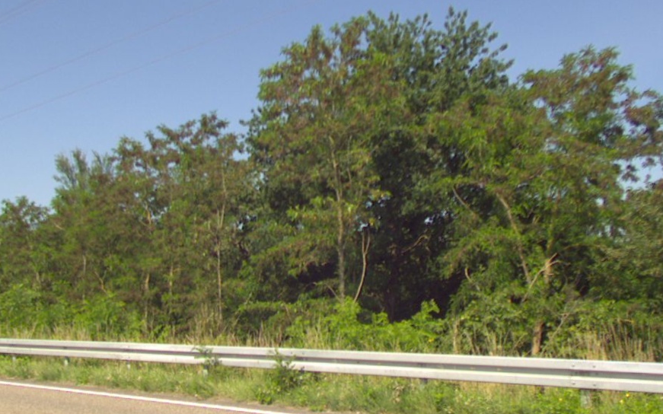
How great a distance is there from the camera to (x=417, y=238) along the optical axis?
1112 inches

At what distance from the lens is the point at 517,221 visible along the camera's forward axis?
22657 mm

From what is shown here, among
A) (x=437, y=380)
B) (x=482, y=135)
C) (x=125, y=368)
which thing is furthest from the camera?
(x=482, y=135)

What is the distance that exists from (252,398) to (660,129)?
15.9 meters

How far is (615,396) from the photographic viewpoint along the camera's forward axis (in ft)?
29.1

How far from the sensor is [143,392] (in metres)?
12.0

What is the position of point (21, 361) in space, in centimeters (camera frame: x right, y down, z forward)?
(-640, 308, 1484)

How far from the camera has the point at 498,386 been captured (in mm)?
10314

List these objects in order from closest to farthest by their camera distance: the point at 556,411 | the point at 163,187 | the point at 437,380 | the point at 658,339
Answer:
the point at 556,411 < the point at 437,380 < the point at 658,339 < the point at 163,187

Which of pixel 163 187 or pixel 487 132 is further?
pixel 163 187

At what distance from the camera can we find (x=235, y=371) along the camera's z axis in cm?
1170

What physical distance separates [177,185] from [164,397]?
16.3 metres

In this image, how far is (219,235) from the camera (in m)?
23.6

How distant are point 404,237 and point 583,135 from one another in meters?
5.99

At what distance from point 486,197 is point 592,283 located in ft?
24.7

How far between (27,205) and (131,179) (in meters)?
5.93

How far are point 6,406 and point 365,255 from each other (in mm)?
16373

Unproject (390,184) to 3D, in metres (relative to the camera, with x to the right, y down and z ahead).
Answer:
(1.67, -0.61, 23.14)

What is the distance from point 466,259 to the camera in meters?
21.2

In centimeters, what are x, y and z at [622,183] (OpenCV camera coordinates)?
(765, -52, 2169)

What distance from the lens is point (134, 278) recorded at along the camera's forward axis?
28352 mm

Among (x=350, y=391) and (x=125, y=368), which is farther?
(x=125, y=368)
